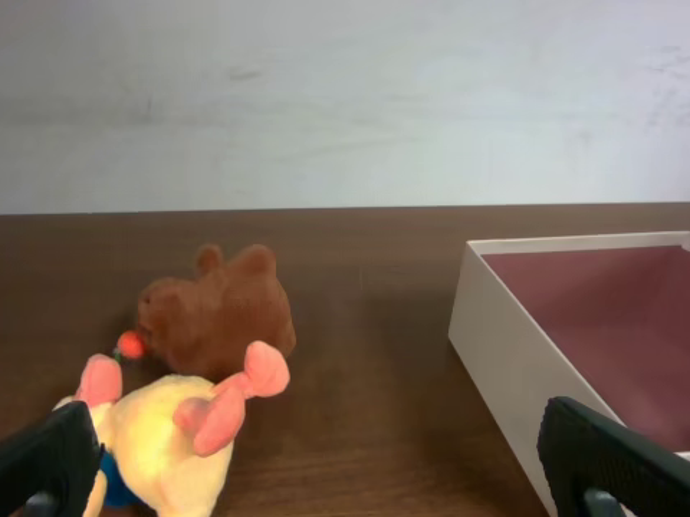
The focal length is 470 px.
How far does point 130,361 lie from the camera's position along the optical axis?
35.3 cm

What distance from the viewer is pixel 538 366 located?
26.4 cm

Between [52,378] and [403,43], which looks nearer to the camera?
[52,378]

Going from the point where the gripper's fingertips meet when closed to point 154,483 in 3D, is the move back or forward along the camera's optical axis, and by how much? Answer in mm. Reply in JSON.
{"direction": "forward", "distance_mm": 130}

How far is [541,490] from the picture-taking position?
0.27 m

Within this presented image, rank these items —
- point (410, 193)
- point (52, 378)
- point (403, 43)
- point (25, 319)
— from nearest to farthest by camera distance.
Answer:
point (52, 378)
point (25, 319)
point (403, 43)
point (410, 193)

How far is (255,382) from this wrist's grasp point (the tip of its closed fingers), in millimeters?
179

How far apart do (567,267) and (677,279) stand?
3.78 inches

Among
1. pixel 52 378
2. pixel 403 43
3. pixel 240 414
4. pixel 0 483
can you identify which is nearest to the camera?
pixel 0 483

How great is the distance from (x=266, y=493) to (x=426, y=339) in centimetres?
18.6

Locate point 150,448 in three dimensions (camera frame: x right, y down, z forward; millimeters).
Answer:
(-97, 95, 227)

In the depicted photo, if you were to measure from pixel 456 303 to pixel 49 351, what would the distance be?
329 millimetres

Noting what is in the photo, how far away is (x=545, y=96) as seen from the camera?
60.1 centimetres

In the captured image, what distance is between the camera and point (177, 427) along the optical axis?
0.754ft

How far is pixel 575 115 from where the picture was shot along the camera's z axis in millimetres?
619

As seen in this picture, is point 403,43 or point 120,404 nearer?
point 120,404

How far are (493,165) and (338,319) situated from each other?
0.35 meters

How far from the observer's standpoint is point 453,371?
1.198ft

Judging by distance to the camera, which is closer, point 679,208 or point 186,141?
point 186,141

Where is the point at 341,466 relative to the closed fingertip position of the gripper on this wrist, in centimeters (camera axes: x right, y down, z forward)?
(0.3, 9.4, 19.1)

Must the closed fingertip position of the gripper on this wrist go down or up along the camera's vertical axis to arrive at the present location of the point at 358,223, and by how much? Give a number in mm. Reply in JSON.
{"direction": "up", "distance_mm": 78}

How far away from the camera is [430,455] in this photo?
0.30 metres

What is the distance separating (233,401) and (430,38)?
1.598 feet

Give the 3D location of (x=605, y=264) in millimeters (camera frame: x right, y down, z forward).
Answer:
(203, 5, 372)

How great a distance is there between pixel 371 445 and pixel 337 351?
0.312 ft

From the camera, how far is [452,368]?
36.8 centimetres

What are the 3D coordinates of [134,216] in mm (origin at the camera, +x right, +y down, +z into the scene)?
(-270, -54, 585)
